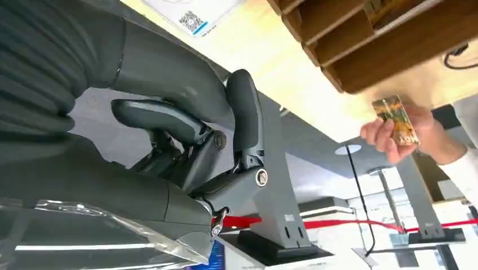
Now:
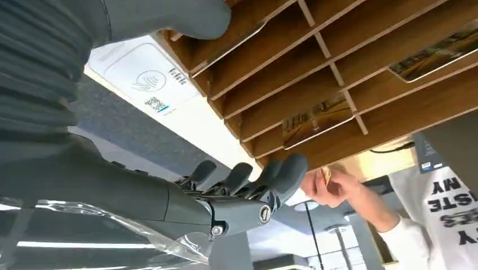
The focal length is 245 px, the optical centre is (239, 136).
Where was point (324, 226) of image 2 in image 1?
[366, 169]
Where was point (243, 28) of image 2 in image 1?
out of view
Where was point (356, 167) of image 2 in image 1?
[425, 91]
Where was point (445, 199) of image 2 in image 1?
out of view
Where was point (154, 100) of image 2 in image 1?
[190, 15]
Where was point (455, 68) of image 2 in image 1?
out of view
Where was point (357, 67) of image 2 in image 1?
out of view
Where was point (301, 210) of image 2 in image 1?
[342, 153]
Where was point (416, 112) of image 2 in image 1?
out of view
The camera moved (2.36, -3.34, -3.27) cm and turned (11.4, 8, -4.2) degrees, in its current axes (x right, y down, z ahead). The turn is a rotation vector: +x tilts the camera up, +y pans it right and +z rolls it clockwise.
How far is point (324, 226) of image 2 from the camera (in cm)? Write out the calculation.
Match in image 1: (366, 169)
Lens distortion: small
With the camera's turn undone = (366, 169) rotated by (-11.4, -8, 4.2) degrees = (326, 225)
Disparity in x = 326 - 324 = 2 px, too small to triangulate
Estimated depth ~ 358.7 cm
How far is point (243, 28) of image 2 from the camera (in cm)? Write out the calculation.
Match in image 1: out of view, so can't triangulate
Estimated depth ~ 18.1 cm
